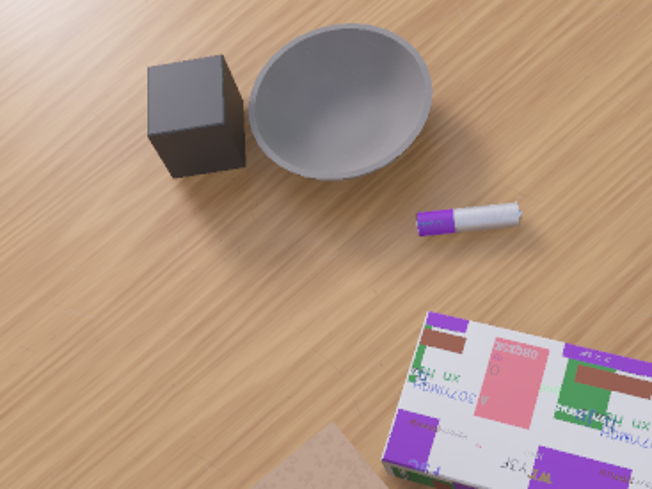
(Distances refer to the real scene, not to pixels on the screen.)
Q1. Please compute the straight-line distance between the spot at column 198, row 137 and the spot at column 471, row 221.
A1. 127 mm

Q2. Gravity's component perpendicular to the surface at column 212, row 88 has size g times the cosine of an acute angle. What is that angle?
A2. 1 deg

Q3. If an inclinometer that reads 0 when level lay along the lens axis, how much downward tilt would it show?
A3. 61 deg

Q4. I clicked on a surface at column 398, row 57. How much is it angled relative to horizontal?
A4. 59 deg

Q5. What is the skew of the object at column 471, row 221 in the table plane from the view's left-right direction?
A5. 1 deg

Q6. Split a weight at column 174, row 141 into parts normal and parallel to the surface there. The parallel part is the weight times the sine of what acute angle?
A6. 89 deg

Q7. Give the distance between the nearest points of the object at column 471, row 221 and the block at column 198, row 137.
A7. 88 mm

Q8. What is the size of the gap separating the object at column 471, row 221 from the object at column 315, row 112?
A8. 25 mm

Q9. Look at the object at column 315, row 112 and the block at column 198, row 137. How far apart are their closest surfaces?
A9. 7 mm

